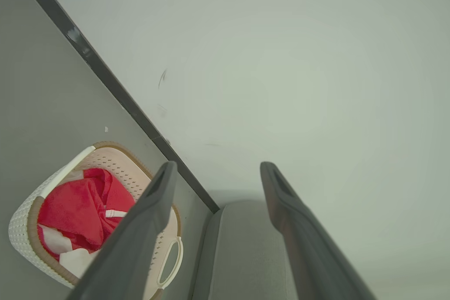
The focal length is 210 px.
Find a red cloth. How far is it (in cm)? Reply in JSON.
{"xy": [79, 200], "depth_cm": 37.1}
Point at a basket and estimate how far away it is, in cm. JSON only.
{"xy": [106, 155], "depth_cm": 42.4}
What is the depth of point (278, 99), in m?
0.572
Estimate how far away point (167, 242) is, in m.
0.487
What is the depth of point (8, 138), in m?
0.377
